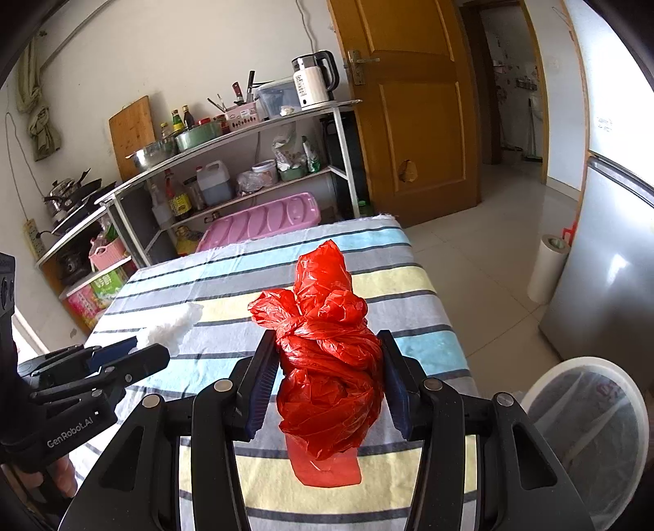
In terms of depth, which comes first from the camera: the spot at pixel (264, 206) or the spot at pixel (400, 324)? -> spot at pixel (400, 324)
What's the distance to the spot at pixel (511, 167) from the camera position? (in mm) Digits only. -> 2018
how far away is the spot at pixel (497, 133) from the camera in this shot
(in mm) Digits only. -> 1984
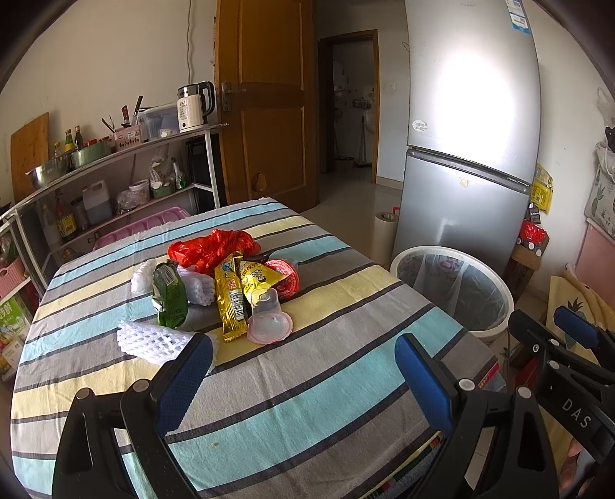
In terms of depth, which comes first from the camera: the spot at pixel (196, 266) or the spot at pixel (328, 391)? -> spot at pixel (328, 391)
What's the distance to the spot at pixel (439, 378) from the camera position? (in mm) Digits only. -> 71
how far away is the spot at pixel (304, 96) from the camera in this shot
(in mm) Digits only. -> 1336
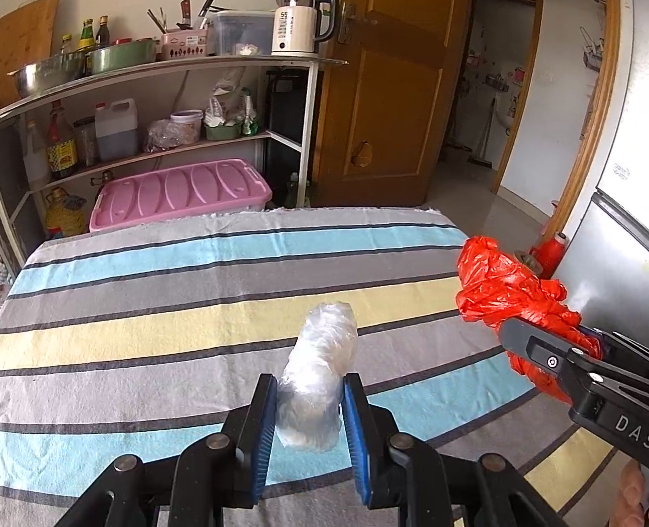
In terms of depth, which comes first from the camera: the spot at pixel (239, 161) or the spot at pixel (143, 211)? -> spot at pixel (143, 211)
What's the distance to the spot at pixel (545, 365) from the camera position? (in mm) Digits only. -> 117
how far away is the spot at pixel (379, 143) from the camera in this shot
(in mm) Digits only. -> 1317
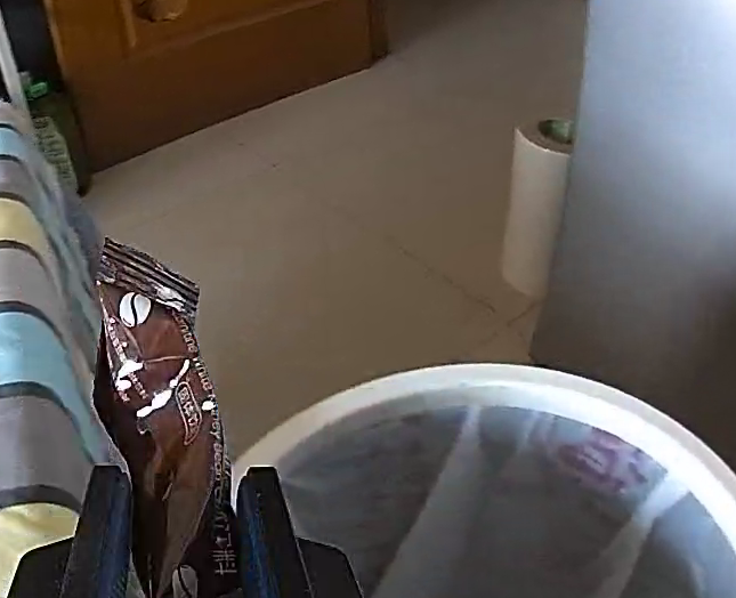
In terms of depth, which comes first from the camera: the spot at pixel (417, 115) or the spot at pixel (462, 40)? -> spot at pixel (417, 115)
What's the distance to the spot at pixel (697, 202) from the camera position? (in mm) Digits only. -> 615
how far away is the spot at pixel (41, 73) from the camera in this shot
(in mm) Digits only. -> 1212
